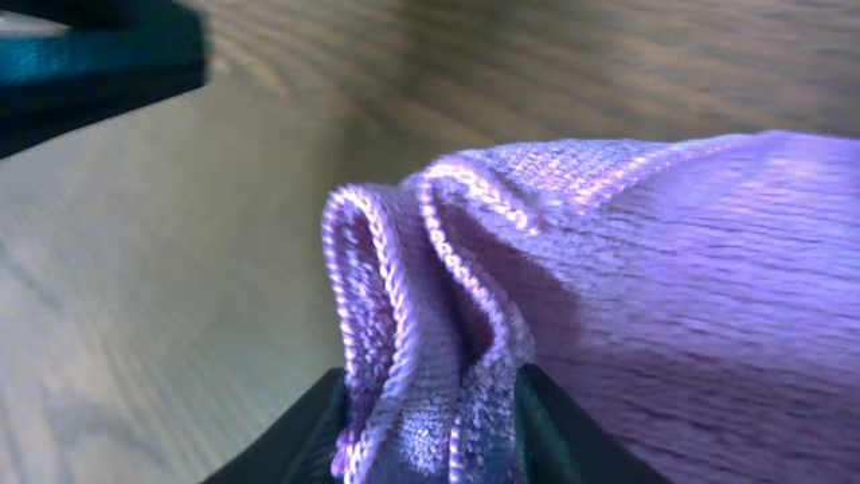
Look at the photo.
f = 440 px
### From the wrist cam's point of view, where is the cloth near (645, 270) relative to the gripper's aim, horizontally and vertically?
right 64 mm, then up 11 mm

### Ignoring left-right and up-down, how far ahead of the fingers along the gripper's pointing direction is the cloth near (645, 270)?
40 mm

